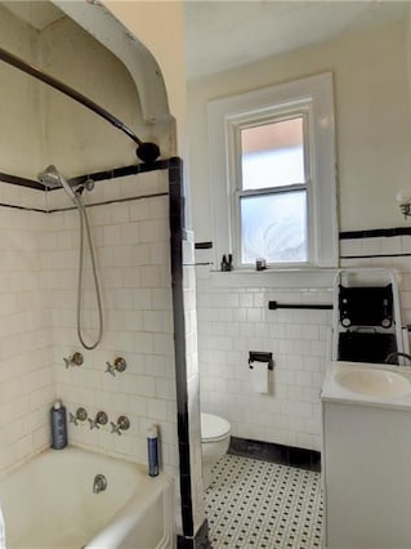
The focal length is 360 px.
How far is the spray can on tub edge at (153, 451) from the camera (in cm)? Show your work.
Endpoints: (152, 424), (153, 477)
Actual span ≈ 23.9 cm
Apparent span = sqrt((153 - 152)^2 + (477 - 424)^2) = 53 px
Depth = focal length * actual span / apparent span = 360 * 23.9 / 53 = 162.3 cm
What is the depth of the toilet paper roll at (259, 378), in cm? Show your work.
Endpoints: (260, 362), (260, 393)
Actual span ≈ 22.0 cm
Apparent span = 393 - 362 = 31 px
Depth = focal length * actual span / apparent span = 360 * 22.0 / 31 = 255.5 cm
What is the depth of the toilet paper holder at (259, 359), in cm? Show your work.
Endpoints: (247, 361), (273, 361)
Actual span ≈ 18.9 cm
Apparent span = 273 - 247 = 26 px
Depth = focal length * actual span / apparent span = 360 * 18.9 / 26 = 261.7 cm
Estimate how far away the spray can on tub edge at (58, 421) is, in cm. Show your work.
Endpoints: (57, 399), (60, 449)
Actual span ≈ 26.5 cm
Apparent span = sqrt((60 - 57)^2 + (449 - 399)^2) = 50 px
Depth = focal length * actual span / apparent span = 360 * 26.5 / 50 = 190.8 cm
